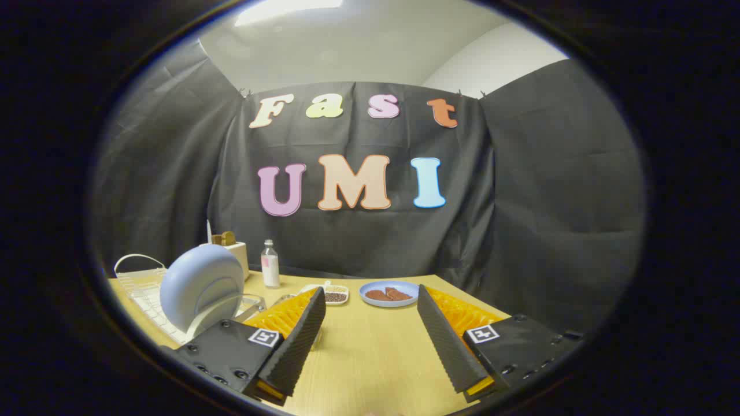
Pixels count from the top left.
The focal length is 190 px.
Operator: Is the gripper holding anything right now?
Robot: No, its jaws are open with nothing between them.
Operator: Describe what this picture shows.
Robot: A fisheye view shows an open two-fingered gripper over a light wooden table with plates, a small bottle and other items, in front of black curtains with colourful letters spelling "Fast UMI".
Operator: please estimate depth for the spot at pixel (433,85)
Give it in centimetres. Leave out the unit.
Robot: 153.0
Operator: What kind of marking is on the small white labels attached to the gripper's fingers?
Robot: Black-and-white square marker patterns
Operator: Tell me how far into the scene the spot seen at (237,253) sits, measured from the camera. Give it in centimetres. Leave out the unit.
Robot: 52.3
